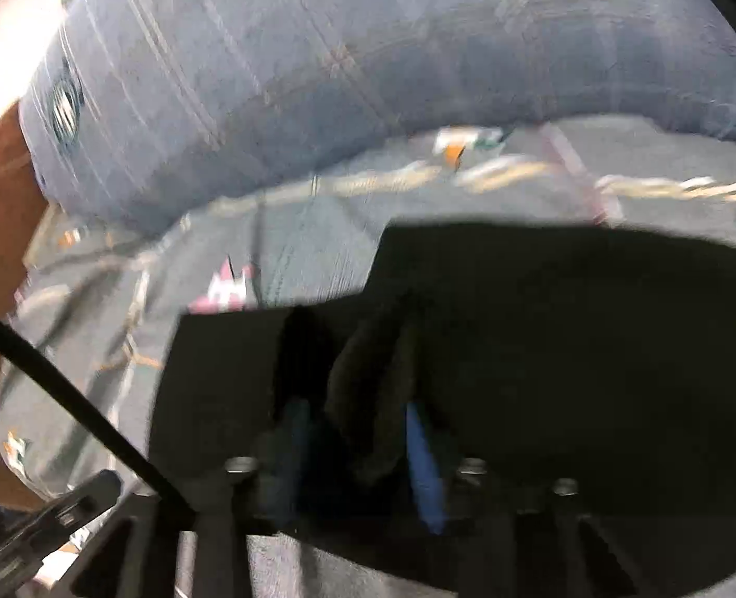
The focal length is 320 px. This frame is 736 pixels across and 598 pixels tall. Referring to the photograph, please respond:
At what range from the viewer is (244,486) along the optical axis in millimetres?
67

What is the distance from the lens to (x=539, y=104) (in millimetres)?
220

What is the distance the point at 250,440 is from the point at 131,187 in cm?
43.8

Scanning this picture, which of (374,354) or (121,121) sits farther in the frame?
(121,121)

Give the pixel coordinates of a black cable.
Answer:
(46,368)

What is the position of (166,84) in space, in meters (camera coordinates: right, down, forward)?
(-0.217, -0.244, 0.240)

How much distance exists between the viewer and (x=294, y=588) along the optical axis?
0.420 feet

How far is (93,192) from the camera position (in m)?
0.362

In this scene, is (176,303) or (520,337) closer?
(520,337)

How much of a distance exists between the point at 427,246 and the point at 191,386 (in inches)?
5.72

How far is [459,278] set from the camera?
0.448 ft

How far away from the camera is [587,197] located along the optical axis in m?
0.157

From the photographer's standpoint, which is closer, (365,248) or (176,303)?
(365,248)

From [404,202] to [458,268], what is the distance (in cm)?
10.6

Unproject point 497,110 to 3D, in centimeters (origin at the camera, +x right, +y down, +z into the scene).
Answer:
(12.0, -17.5, 23.9)

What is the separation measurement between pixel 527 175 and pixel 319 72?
199mm

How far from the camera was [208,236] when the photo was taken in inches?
13.23

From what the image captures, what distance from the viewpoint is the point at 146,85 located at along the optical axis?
238 millimetres
